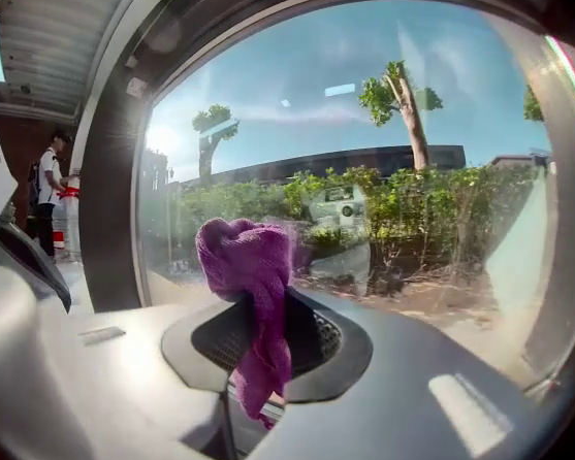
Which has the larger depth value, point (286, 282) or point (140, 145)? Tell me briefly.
The more distant is point (140, 145).
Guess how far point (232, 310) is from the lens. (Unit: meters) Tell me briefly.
That's 0.077 metres.
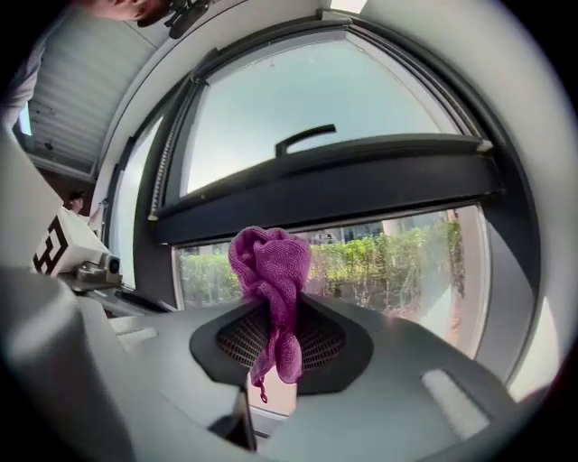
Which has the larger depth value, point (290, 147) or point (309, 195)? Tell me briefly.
The more distant is point (290, 147).
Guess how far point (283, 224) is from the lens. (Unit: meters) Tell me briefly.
That's 0.211 metres.
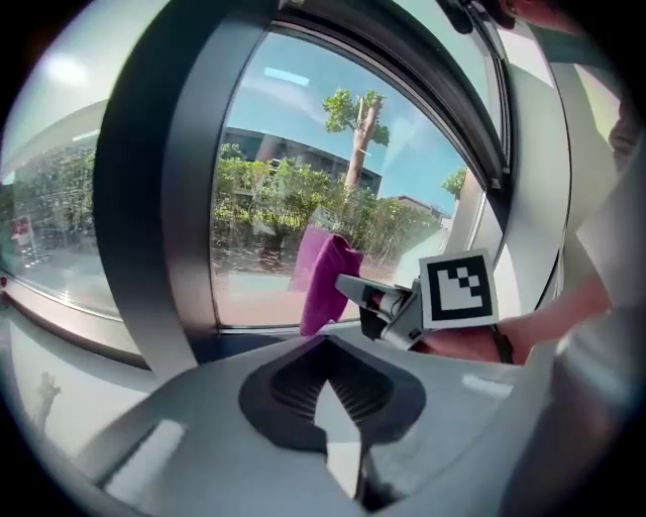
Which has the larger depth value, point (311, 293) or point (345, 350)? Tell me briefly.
The more distant is point (311, 293).
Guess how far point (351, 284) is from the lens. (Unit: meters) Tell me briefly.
That's 0.191 metres.
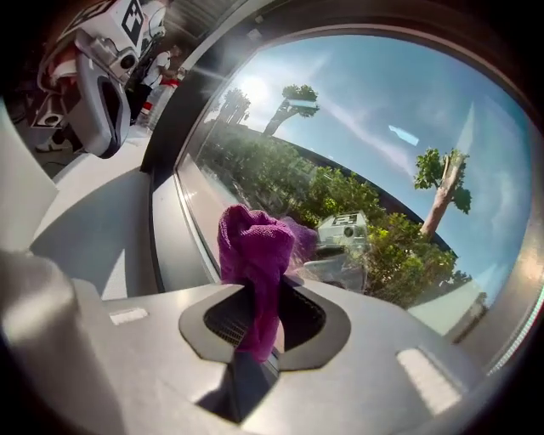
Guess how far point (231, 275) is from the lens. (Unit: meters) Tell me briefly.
That's 0.093 metres.
